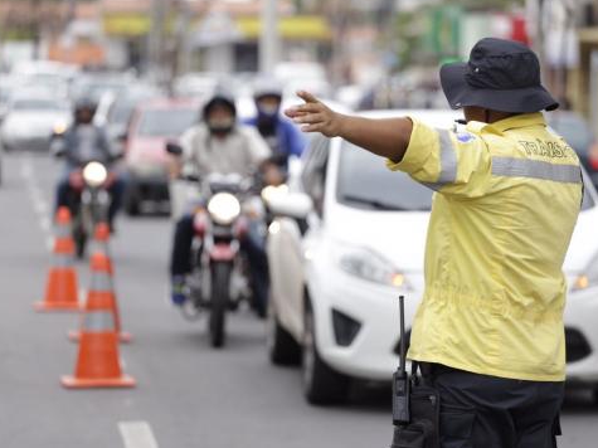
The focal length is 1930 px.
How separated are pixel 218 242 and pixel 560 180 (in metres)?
7.77

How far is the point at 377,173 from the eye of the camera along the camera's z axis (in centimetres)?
1114

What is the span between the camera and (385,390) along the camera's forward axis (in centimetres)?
1102

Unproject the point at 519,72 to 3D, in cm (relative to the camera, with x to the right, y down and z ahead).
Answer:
(60, -41, 521)

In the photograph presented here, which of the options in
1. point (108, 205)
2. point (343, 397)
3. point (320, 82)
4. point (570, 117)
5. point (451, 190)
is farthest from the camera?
point (320, 82)

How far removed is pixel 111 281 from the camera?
1141cm

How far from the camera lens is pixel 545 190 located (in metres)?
5.22

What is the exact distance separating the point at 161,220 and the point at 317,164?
1511 cm

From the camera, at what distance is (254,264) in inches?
545

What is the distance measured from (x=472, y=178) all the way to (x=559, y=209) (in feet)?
1.11

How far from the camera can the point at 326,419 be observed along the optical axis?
9.92 metres

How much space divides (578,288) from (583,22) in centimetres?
4943

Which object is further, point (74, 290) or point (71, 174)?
point (71, 174)

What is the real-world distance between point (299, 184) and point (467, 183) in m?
7.30

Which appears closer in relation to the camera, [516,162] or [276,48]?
[516,162]

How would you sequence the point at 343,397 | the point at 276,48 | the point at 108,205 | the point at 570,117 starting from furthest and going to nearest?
the point at 276,48, the point at 570,117, the point at 108,205, the point at 343,397

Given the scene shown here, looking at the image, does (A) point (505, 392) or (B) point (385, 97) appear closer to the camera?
(A) point (505, 392)

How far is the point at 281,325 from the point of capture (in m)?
11.8

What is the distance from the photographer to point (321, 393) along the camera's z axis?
10289mm

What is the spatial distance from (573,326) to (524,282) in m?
4.74

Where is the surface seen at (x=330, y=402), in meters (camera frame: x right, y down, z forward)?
(0.17, 0.96, 10.39)

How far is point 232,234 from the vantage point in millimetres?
13015

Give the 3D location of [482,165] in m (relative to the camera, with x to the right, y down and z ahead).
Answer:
(0.48, -0.15, 5.08)
